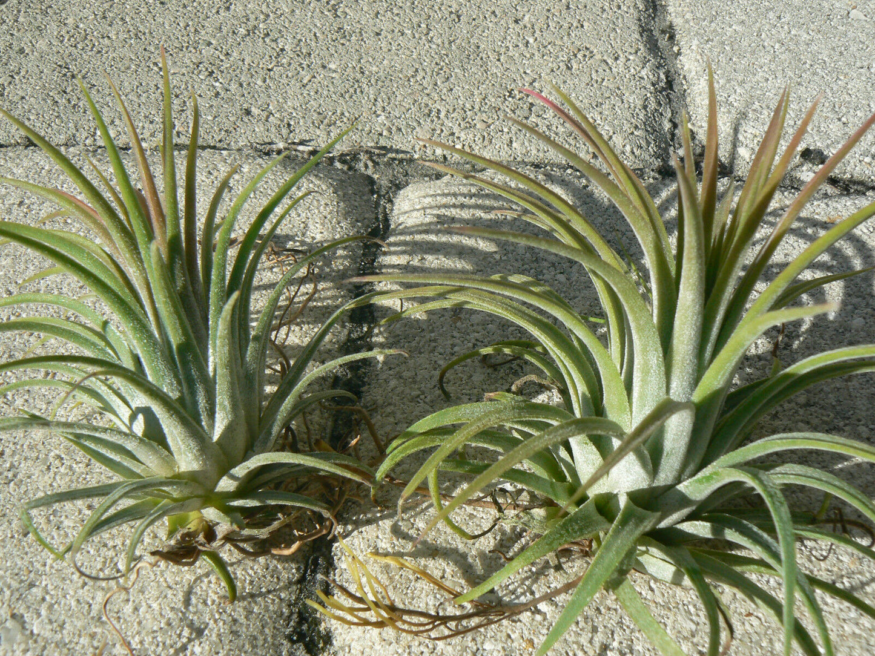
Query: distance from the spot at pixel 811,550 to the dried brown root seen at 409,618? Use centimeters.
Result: about 7.7 cm
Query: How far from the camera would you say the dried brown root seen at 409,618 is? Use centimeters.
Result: about 18.5 cm
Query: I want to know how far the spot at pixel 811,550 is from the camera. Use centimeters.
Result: about 19.0 cm
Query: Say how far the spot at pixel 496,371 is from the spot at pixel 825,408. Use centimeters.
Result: about 7.0 cm
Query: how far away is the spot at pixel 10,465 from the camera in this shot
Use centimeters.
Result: about 20.8 cm
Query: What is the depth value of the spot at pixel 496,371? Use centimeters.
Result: about 22.4 cm
